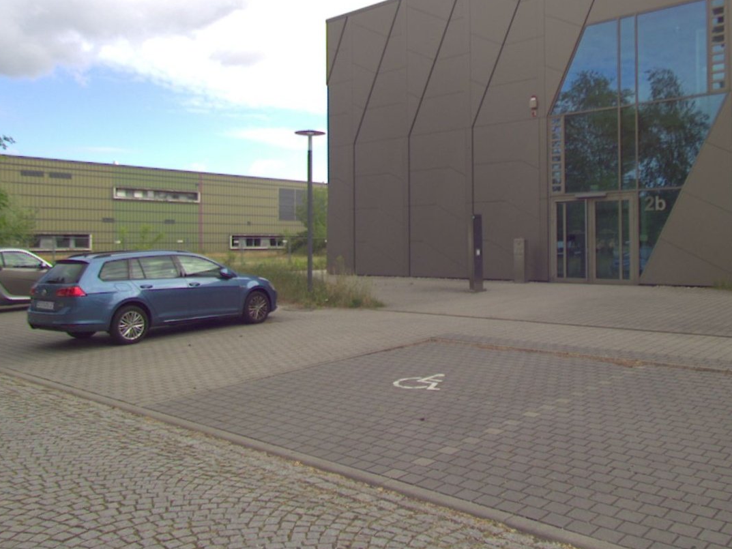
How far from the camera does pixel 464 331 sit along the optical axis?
11227mm

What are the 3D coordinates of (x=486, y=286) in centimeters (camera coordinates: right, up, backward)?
(352, -35, -1958)

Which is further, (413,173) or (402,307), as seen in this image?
(413,173)

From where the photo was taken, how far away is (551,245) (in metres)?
20.1

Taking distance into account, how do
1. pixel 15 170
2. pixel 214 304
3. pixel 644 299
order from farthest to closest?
pixel 15 170
pixel 644 299
pixel 214 304

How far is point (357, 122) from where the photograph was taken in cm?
2550

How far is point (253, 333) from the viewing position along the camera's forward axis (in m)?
12.0

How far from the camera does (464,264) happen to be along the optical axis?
73.1 ft

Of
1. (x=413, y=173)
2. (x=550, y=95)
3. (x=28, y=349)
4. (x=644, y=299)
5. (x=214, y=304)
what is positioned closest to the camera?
(x=28, y=349)

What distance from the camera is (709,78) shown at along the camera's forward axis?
55.0 feet

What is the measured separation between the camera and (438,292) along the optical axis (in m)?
18.6

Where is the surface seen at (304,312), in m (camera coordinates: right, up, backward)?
(-1.32, -0.79, -15.09)

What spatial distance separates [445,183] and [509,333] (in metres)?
12.5

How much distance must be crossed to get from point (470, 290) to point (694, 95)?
765cm

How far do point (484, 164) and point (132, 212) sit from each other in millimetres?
64358

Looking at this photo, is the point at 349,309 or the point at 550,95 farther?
the point at 550,95

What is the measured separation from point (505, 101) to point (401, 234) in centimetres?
593

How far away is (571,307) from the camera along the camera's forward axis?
45.6 feet

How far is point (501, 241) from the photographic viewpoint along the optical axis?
21.2 m

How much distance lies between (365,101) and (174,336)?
50.7 feet

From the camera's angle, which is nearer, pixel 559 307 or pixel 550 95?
pixel 559 307

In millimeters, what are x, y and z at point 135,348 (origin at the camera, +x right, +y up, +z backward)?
(-3579, -1110, -10964)

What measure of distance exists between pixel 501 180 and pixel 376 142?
569cm
